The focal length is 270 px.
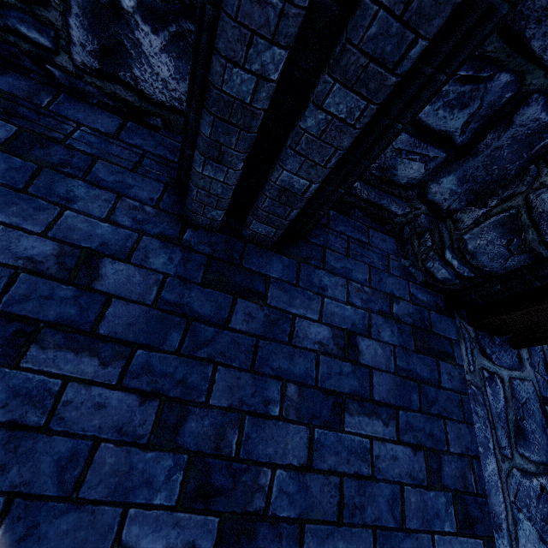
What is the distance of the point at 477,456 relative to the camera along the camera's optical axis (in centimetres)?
172

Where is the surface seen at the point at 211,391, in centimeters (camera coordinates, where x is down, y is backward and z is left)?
(55, -129, 30)

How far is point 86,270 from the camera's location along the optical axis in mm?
1297

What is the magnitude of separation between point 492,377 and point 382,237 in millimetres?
1332

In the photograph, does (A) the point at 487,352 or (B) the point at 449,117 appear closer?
(B) the point at 449,117

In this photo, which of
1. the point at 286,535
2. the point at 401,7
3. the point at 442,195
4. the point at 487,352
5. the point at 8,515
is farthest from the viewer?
the point at 487,352

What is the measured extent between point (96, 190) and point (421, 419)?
2302 millimetres

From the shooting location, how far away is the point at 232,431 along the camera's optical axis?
1256 mm

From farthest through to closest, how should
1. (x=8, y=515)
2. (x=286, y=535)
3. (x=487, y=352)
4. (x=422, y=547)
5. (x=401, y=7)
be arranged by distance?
(x=487, y=352) → (x=422, y=547) → (x=286, y=535) → (x=8, y=515) → (x=401, y=7)

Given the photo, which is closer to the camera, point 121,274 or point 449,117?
point 121,274

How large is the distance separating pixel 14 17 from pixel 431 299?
3076 millimetres

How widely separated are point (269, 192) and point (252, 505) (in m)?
1.40

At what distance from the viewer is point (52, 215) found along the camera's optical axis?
134 cm

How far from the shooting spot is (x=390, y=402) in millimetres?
1641

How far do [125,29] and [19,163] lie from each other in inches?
33.8

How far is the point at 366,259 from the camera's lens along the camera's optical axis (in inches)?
81.6

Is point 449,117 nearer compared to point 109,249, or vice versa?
point 109,249

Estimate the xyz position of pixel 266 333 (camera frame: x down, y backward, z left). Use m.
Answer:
(0.33, -1.52, 0.04)

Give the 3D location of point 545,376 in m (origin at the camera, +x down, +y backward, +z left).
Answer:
(0.87, -2.32, -2.31)

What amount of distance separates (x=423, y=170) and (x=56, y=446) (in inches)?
92.1

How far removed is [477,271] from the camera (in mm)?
1926

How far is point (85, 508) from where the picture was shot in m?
0.98

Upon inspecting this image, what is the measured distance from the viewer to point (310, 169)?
46.6 inches
